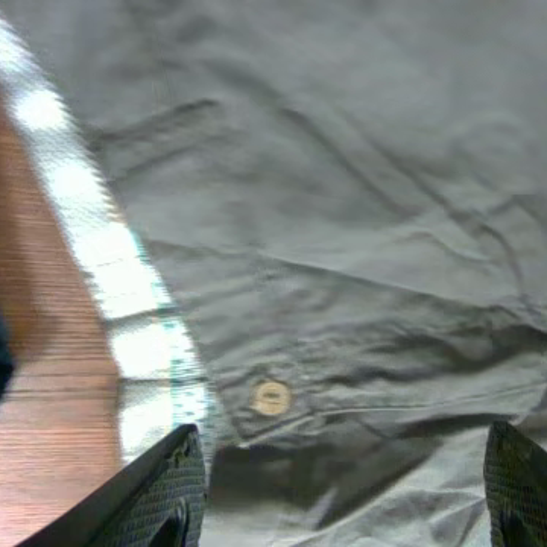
forward gap from fingertips along the gripper's axis to the small button at (274, 397) (millimetres): 113
the small button at (274, 397) left-right relation to gripper: left
